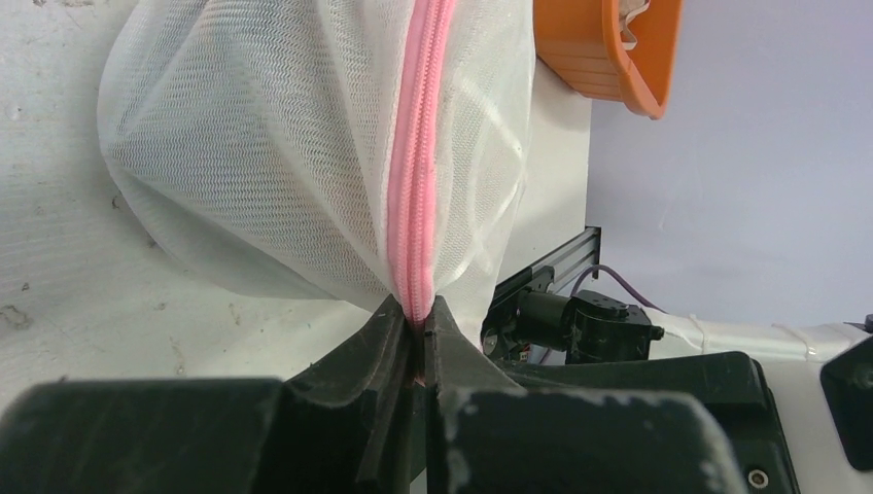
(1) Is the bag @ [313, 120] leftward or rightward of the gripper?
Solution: left
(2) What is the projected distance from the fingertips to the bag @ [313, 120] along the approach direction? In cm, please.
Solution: 3
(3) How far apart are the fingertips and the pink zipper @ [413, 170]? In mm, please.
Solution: 49
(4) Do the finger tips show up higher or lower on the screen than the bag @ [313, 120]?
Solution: lower
